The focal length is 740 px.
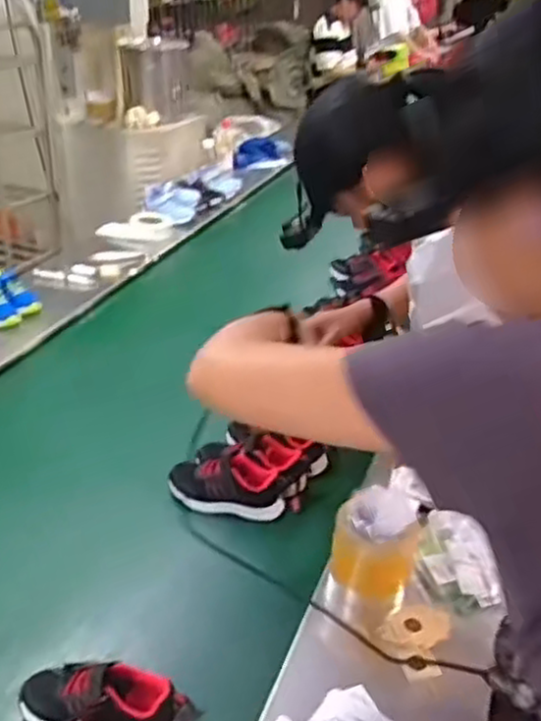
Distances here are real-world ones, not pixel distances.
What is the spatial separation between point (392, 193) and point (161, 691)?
27.17 inches

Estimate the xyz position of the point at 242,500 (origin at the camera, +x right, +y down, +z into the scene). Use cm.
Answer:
(-4.3, 21.3, 110.7)

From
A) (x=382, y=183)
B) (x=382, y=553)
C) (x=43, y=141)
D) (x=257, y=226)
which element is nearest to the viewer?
(x=382, y=553)

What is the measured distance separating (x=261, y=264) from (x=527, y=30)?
156.6 cm

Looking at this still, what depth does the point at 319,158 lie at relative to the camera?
3.671 ft

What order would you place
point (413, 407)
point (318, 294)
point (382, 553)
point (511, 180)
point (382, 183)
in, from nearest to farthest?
point (413, 407) → point (511, 180) → point (382, 553) → point (382, 183) → point (318, 294)

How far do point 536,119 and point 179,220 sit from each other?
158.4 cm

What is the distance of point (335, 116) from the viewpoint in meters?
1.078

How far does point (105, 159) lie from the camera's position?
92.77 inches

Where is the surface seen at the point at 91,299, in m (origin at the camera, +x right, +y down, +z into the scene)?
(-0.438, -0.150, 1.799)

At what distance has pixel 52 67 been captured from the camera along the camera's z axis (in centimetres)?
226.9

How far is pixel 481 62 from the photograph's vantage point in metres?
0.582

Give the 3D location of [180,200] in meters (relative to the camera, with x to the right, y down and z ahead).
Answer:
(-0.255, -0.447, 2.096)

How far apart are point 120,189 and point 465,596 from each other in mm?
1815

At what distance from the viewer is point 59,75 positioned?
227.8 centimetres

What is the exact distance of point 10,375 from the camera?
1.377 metres

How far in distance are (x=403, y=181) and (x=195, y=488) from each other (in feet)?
1.742

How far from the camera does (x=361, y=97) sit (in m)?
1.065

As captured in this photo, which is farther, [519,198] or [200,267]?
[200,267]

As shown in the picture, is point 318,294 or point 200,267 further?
point 200,267

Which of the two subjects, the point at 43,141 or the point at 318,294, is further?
the point at 43,141

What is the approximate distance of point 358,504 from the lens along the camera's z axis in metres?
0.945

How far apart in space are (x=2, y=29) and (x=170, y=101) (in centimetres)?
62.7
